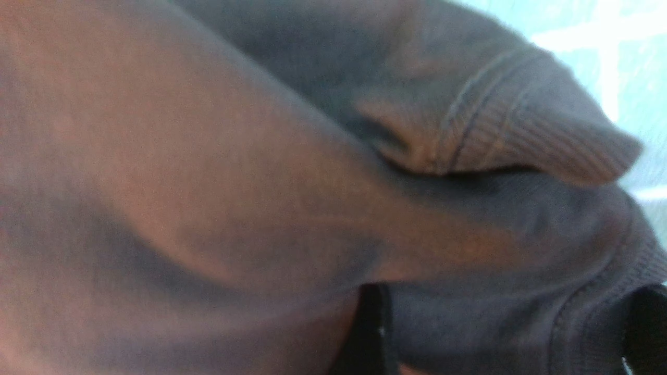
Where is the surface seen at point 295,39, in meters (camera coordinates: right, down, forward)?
(-0.012, -0.040, 0.120)

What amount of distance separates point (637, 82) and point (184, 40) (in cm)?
11.3

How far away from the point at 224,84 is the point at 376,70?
38 mm

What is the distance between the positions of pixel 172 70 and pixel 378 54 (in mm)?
52

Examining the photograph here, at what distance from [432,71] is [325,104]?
0.091 ft

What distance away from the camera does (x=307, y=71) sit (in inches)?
4.78

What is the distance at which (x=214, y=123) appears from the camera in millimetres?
118

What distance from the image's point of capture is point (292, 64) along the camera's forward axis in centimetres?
12.1

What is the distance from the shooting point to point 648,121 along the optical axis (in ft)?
0.387

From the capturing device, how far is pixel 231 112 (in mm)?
118

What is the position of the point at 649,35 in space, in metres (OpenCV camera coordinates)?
(0.074, -0.039, 0.114)

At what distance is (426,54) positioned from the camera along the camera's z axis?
0.116m

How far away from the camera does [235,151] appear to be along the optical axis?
0.117 meters

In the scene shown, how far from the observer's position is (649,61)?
0.378ft

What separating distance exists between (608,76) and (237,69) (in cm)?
9.2

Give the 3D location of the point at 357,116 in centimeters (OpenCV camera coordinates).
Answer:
(0.3, -2.0, 11.8)

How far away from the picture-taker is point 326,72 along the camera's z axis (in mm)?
121

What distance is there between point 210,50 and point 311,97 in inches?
1.09
